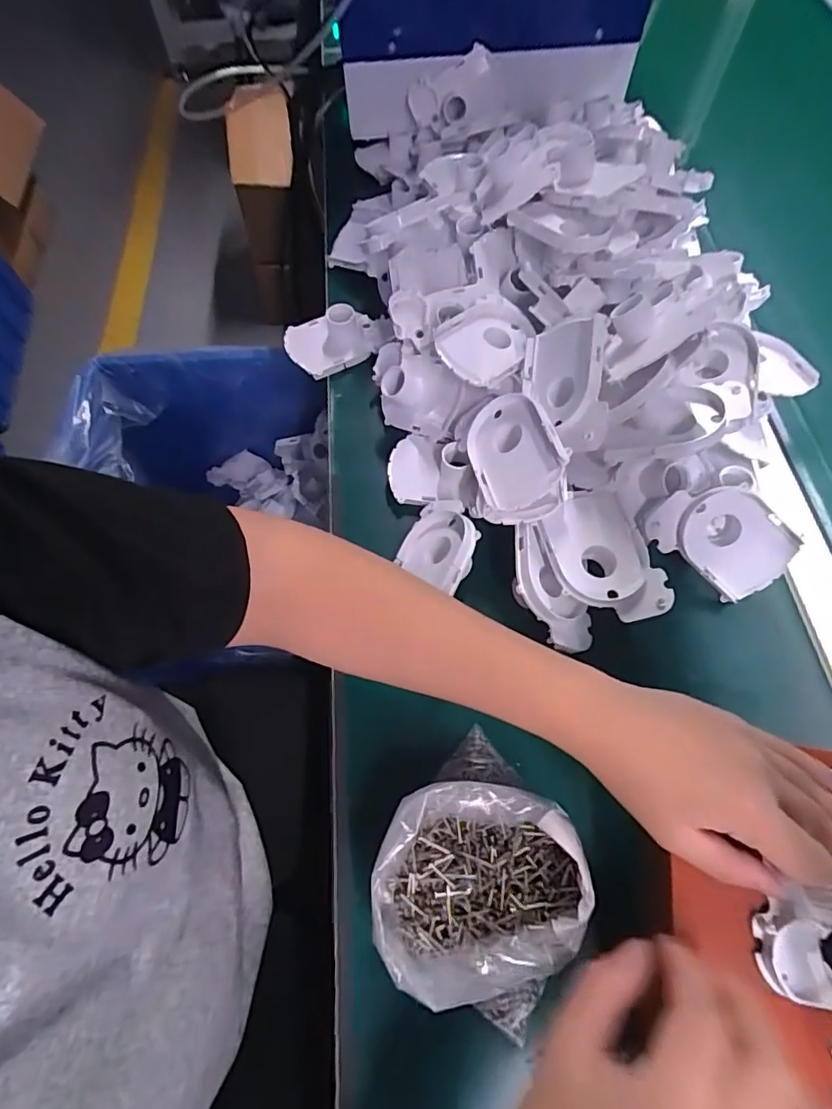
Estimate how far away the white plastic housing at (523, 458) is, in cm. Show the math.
Edges: (517, 392), (517, 523)
Physical size: about 9.5 cm
Apparent size = 523 - 392 = 131 px
Focal length: about 530 px
Depth = focal length * physical size / apparent size = 530 * 9.5 / 131 = 38.4 cm
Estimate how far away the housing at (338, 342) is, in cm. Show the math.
Edges: (297, 364), (388, 319)
Physical size: about 9.7 cm
Apparent size = sqrt((388 - 297)^2 + (364 - 319)^2) = 102 px
Depth = focal length * physical size / apparent size = 530 * 9.7 / 102 = 50.4 cm
